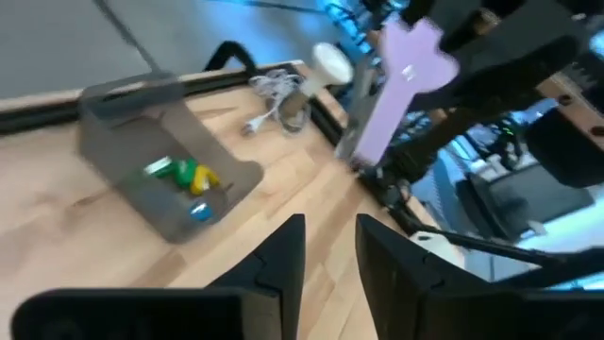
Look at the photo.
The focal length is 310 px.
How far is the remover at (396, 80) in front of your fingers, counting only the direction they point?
That'd be 2 centimeters.

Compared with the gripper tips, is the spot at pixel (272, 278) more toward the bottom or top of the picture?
The spot at pixel (272, 278) is nearer the bottom of the picture than the gripper tips.

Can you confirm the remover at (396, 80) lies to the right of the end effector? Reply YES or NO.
YES

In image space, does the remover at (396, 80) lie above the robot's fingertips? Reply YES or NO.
YES.

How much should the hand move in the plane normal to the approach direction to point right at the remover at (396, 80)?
Move the gripper 2 centimeters to the right and 5 centimeters up.

